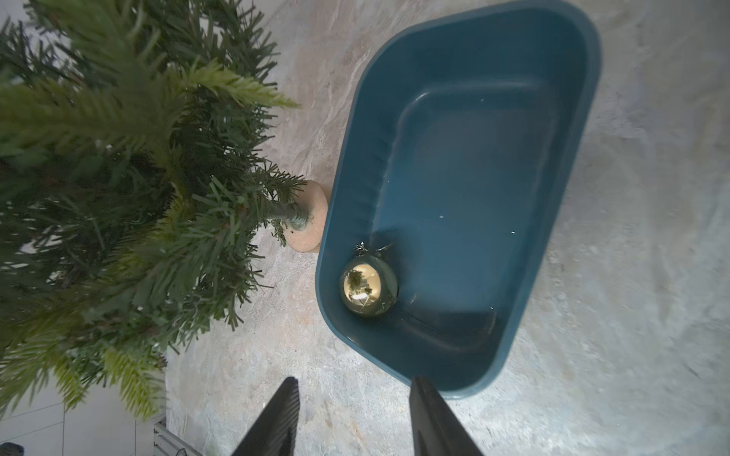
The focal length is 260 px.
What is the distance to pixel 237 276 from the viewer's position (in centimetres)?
13.8

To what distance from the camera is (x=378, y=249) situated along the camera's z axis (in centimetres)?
27.8

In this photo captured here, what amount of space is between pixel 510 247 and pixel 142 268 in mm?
240

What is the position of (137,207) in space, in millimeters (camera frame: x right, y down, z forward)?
(-105, -15, 123)

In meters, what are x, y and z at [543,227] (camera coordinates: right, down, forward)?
(0.108, -0.007, 0.146)

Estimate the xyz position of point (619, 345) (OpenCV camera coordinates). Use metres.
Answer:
(0.181, 0.067, 0.174)

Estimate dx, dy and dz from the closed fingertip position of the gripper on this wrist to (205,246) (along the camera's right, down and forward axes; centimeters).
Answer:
(-7.1, -4.8, 2.6)

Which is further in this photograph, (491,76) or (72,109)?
(491,76)

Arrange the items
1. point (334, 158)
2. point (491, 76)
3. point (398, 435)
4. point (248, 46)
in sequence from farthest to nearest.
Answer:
point (334, 158), point (398, 435), point (491, 76), point (248, 46)

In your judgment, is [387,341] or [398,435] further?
[398,435]

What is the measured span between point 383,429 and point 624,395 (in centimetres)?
20.6

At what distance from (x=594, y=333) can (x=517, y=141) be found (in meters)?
0.145

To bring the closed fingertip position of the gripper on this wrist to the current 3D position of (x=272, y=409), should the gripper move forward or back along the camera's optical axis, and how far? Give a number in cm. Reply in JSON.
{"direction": "back", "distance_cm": 1.9}

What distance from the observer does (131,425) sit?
2.087 feet

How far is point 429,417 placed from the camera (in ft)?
0.240

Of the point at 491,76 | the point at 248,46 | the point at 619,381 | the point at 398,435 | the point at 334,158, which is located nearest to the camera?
the point at 248,46

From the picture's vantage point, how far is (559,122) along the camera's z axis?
0.626 feet

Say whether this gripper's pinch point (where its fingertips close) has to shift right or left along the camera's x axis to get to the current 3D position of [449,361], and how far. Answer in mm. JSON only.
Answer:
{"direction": "right", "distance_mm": 79}

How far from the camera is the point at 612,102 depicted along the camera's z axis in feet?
0.584

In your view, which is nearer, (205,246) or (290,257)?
(205,246)

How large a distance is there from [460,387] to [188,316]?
172 mm

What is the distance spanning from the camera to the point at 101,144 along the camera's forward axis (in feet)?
0.332

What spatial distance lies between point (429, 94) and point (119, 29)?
23.4cm

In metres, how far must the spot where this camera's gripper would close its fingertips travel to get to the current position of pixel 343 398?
0.253

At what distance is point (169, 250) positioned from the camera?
114mm

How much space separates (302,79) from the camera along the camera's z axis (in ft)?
1.257
